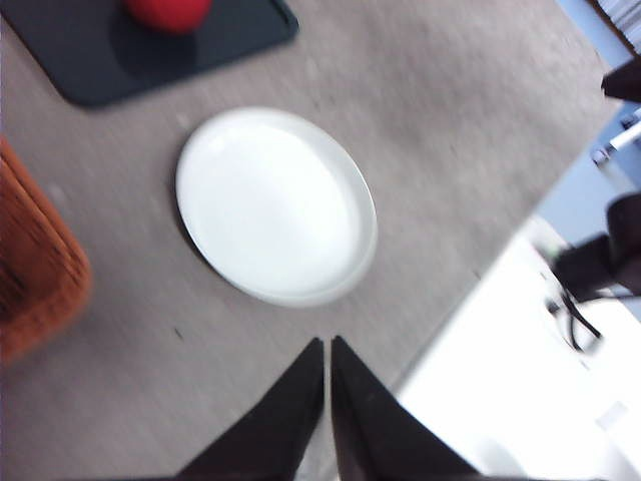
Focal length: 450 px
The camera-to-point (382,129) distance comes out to 20.8 in.
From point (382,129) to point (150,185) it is 10.6 in.
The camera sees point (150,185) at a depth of 14.9 in.
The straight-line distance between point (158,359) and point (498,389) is 12.7 in.
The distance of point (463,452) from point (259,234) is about 10.5 in.
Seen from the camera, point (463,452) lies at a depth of 16.2 in.
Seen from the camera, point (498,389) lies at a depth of 17.9 in.
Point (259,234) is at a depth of 15.8 in.
